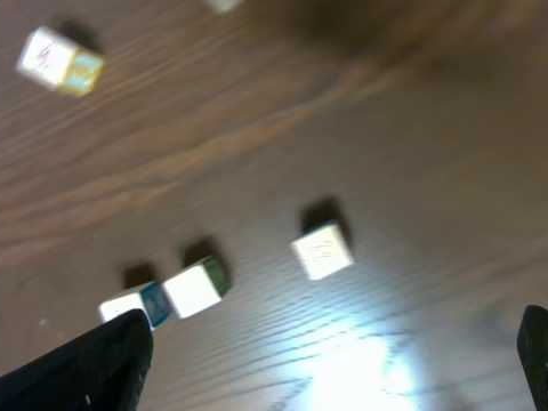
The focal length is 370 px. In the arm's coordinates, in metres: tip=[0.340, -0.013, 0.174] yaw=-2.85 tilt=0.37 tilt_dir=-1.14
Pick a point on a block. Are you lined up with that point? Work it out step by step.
Block: at (58, 63)
Spot straight below the gripper: (340, 241)
Error right in the picture ≈ -0.193 m
Error up in the picture ≈ 0.119 m
Picture right, in the arm's axes = (cos(yaw), sin(yaw)) = (cos(-2.85), sin(-2.85)) = (-0.958, -0.287)
Picture up, in the arm's axes = (-sin(yaw), cos(yaw)) = (0.287, -0.958)
Move = error right · picture right + error up · picture up = -0.193 · (-0.958, -0.287) + 0.119 · (0.287, -0.958) = (0.219, -0.059) m
Target = tip + move = (0.340, -0.013) + (0.219, -0.059) = (0.559, -0.072) m
Length of the move = √(0.219² + (-0.059)²) = 0.227 m
Lined up (within 0.02 m)? 0.227 ≥ 0.02, so no
